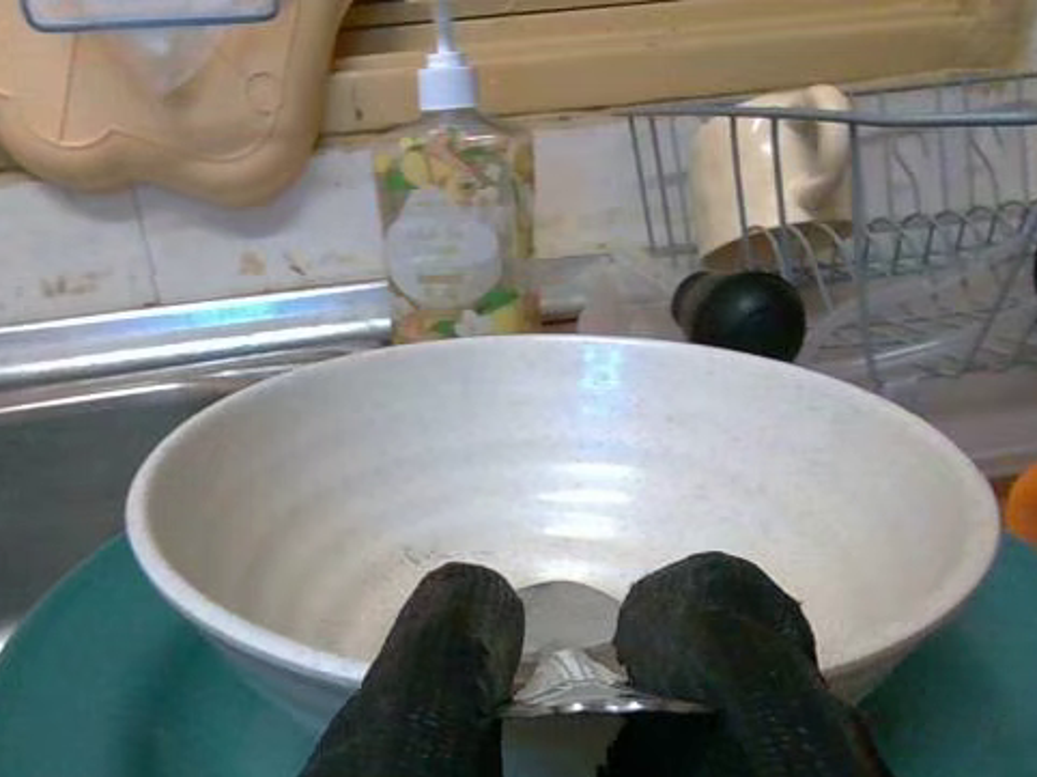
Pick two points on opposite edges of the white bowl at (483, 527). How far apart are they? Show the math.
Actual size: about 14.7 cm
Endpoints: (135, 546), (992, 501)
Apparent size = sqrt((992 - 135)^2 + (546 - 501)^2) = 858 px
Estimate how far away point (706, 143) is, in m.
0.466
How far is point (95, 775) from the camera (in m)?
0.166
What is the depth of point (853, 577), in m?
0.183
